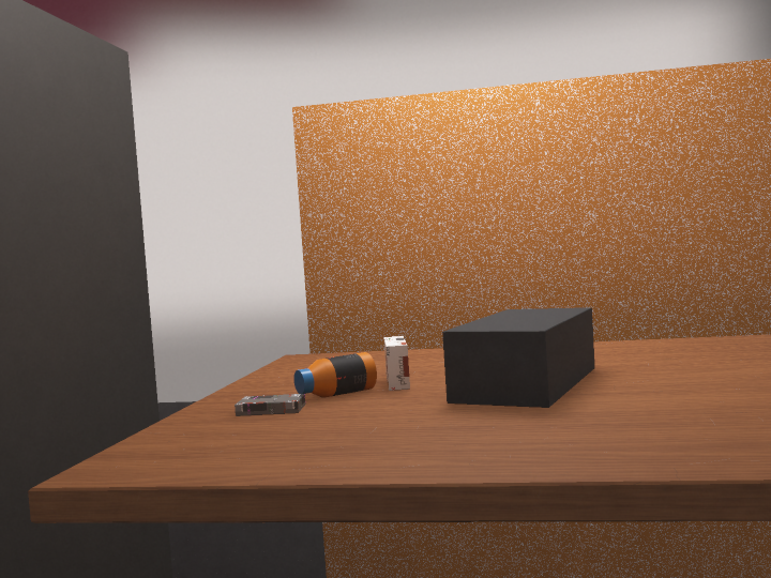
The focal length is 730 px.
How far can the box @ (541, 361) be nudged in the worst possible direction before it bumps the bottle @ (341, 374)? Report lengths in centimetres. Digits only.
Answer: 11.4
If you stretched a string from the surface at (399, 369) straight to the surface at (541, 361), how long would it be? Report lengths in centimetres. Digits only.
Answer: 21.1
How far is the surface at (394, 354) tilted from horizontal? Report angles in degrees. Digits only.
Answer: 90
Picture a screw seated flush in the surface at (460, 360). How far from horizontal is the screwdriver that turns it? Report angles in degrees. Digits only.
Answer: 0
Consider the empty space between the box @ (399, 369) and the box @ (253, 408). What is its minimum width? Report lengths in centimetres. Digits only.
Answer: 11.3
